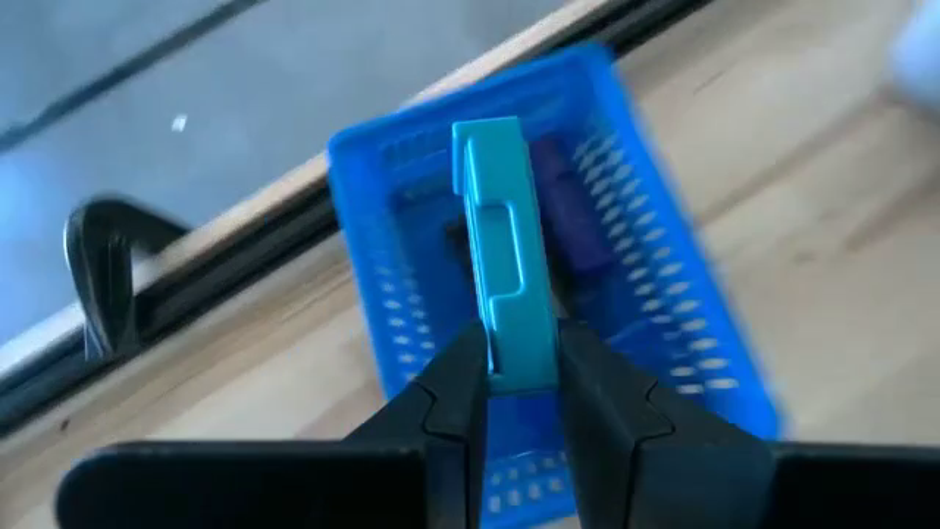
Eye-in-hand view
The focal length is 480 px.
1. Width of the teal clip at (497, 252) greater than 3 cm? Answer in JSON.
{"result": false}
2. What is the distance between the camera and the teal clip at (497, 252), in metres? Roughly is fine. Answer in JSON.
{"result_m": 0.10}
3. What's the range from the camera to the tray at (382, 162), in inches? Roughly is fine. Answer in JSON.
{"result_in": 8}
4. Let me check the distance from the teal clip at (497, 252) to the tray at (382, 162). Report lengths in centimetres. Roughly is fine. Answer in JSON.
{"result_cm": 12}
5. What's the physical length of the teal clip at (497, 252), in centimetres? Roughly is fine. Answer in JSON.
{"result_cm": 6}
